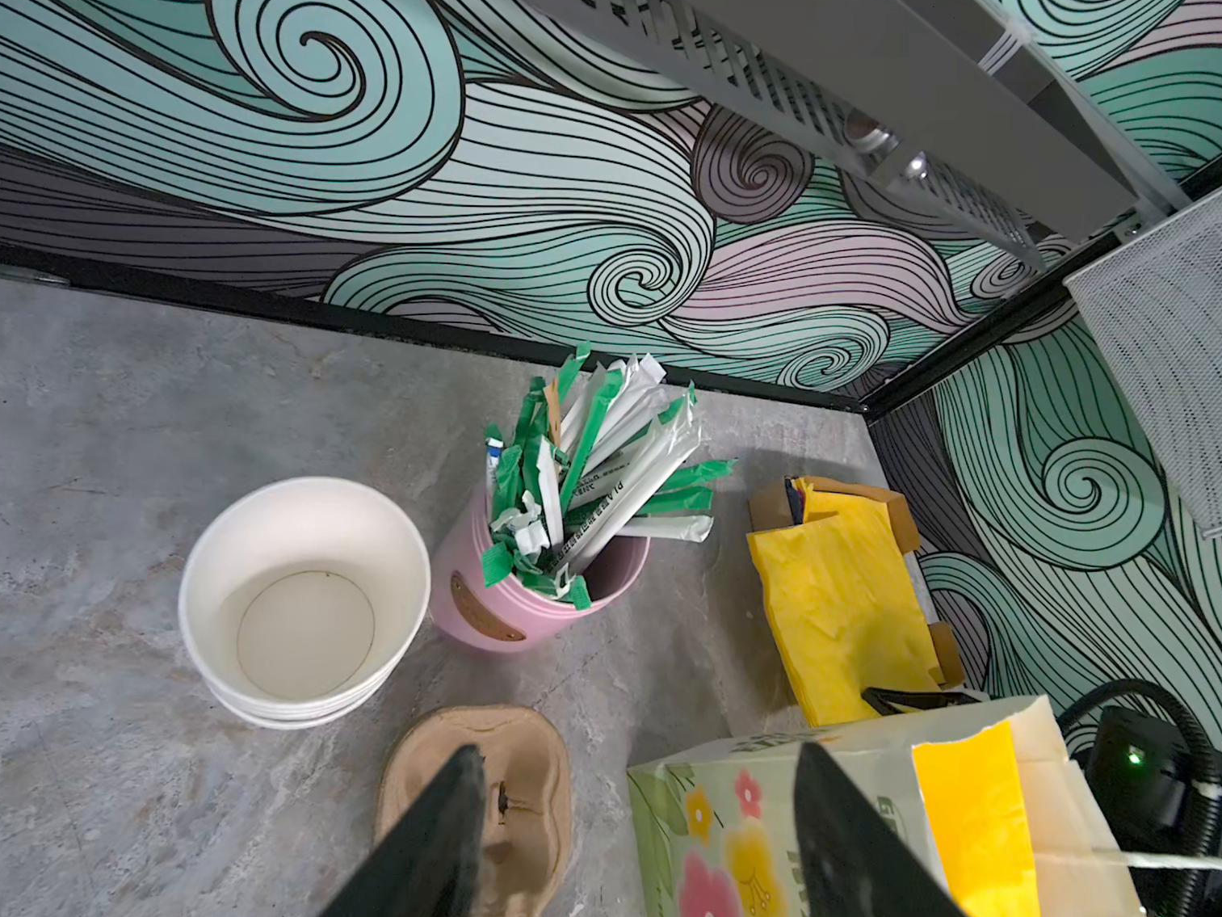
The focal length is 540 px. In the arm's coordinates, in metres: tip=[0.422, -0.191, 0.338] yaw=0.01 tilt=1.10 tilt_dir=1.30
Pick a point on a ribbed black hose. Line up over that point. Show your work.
Ribbed black hose: at (1203, 822)
Where the gripper would land: (385, 809)
Error right in the image ~ 0.425 m
Error up in the image ~ -0.013 m
Image right, in the arm's axes = (cos(yaw), sin(yaw)) = (cos(0.01), sin(0.01)) = (1.000, 0.010)
Image up, in the arm's axes = (-sin(yaw), cos(yaw)) = (-0.010, 1.000)
Move = error right * image right + error up * image up = 0.425 * (1.000, 0.010) + (-0.013) * (-0.010, 1.000) = (0.425, -0.009) m
Target = tip + move = (0.422, -0.191) + (0.425, -0.009) = (0.847, -0.200) m
Length of the move = sqrt(0.425**2 + (-0.009)**2) = 0.425 m
Lined up to begin with (within 0.02 m)? 0.425 >= 0.02, so no
